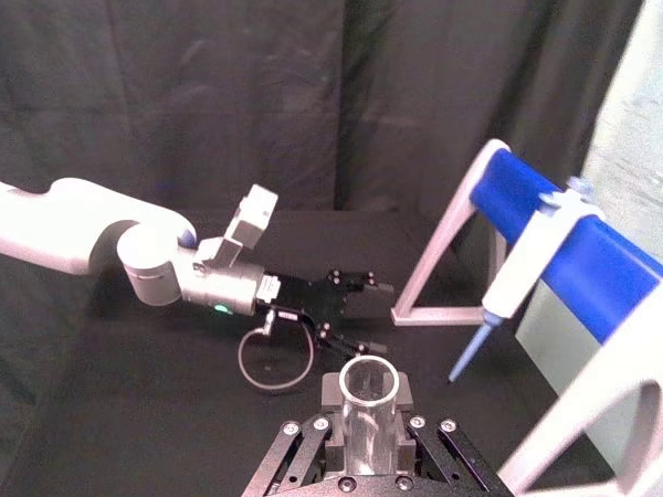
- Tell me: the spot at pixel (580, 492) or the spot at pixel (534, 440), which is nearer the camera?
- The spot at pixel (534, 440) is closest.
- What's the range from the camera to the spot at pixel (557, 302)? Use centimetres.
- Around 95.9 cm.
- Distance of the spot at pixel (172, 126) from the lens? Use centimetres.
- About 79.0 cm.
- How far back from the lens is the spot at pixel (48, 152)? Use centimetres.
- Around 81.2 cm.
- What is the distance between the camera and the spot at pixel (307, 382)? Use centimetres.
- 52.6 cm or so.
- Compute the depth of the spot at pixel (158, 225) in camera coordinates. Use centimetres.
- It's about 47.1 cm away.
